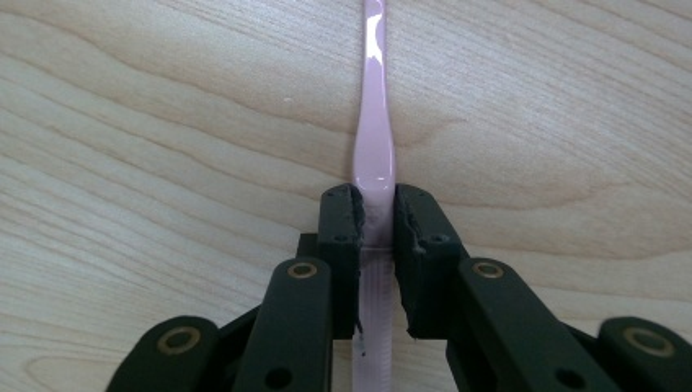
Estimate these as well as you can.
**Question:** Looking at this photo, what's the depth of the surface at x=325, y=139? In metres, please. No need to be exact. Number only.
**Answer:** 0.11

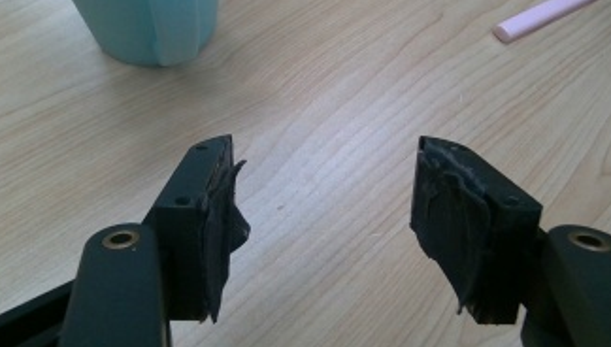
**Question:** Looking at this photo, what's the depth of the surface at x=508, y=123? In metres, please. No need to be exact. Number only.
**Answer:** 0.23

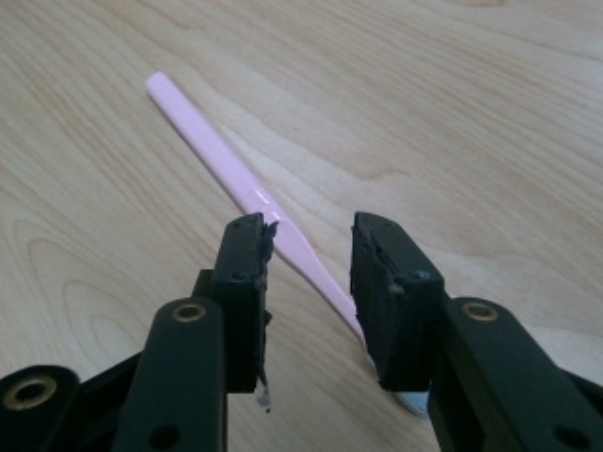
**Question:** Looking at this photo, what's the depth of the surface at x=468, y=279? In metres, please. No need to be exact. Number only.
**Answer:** 0.15

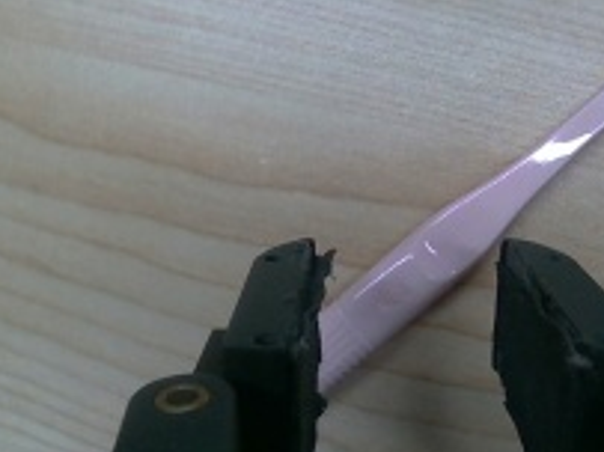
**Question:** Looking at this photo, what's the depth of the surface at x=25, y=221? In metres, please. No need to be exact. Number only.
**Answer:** 0.15

